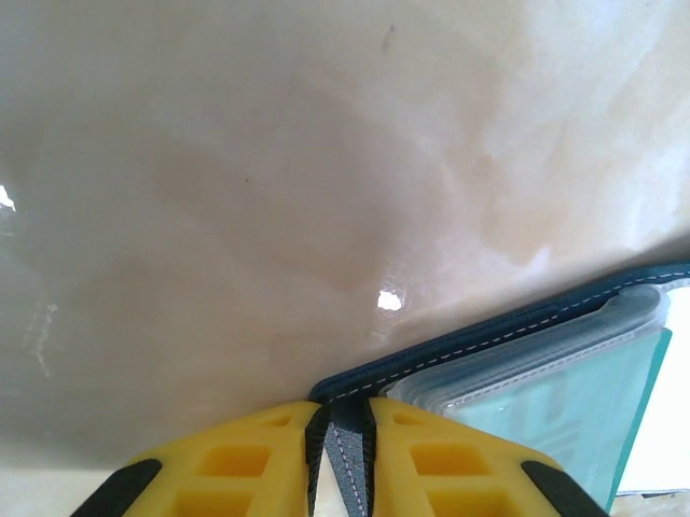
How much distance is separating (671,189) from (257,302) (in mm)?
91

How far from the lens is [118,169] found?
5.7cm

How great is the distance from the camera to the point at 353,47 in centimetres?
5.8

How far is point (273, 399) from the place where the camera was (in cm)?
8.7

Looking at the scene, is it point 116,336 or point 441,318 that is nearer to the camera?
point 116,336

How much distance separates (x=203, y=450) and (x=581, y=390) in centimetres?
8.2

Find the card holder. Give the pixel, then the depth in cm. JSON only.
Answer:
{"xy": [507, 335], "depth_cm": 9.2}

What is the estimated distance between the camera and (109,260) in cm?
6.3

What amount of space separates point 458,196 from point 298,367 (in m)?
0.045

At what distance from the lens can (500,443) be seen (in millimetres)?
70

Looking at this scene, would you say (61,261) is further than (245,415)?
No

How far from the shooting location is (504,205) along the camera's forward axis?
0.080m

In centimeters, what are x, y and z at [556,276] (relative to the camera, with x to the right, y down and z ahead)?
(4.9, 0.3, 9.4)

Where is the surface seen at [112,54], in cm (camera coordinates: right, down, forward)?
(-2.7, -2.5, 5.1)

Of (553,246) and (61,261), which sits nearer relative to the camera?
(61,261)

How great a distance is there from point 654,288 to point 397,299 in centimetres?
6.2

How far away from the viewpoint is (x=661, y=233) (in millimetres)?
98

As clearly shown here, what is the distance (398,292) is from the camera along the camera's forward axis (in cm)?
8.3
